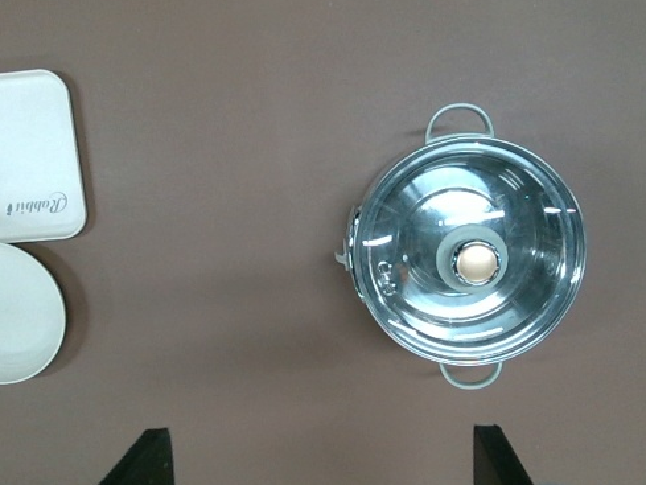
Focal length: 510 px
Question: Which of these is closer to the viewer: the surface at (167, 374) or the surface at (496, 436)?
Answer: the surface at (496, 436)

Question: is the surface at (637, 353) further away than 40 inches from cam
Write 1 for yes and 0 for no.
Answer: 0

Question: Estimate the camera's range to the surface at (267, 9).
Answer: approx. 25.5 inches

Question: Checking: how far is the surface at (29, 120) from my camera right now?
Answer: approx. 27.6 inches

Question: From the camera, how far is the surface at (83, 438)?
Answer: approx. 29.5 inches

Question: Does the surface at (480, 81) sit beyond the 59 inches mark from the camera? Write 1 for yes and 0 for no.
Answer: 0

